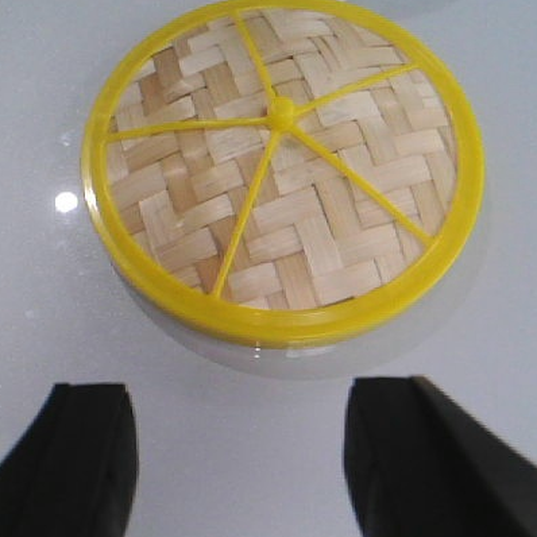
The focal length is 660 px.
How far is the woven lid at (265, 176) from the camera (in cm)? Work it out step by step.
True span ~ 21.7 cm
Opposite edges: (110, 254), (454, 82)
Span in pixels = sqrt((454 - 110)**2 + (254 - 82)**2) = 385 px
Depth = focal length * true span / span in pixels = 660 * 21.7 / 385 = 37.2 cm
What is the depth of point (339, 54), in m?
0.379
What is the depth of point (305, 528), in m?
0.301
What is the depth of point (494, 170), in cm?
38.0
